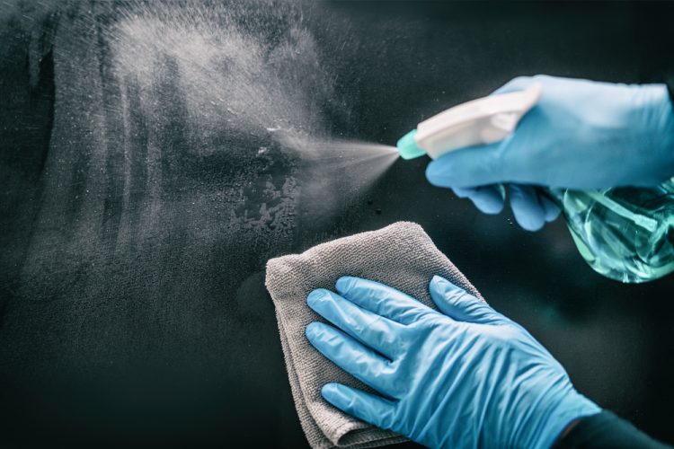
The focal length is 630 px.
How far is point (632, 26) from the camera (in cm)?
57.7
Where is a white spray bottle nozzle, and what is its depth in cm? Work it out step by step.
Position in the image: (469, 124)
Edges: (399, 151), (539, 97)
Apparent size = sqrt((539 - 399)^2 + (151 - 97)^2) = 150 px
Real size: about 10.0 cm
Distance = focal length * real size / apparent size = 630 * 10.0 / 150 = 42.0 cm
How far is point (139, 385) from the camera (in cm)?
50.9
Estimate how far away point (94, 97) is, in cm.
53.6
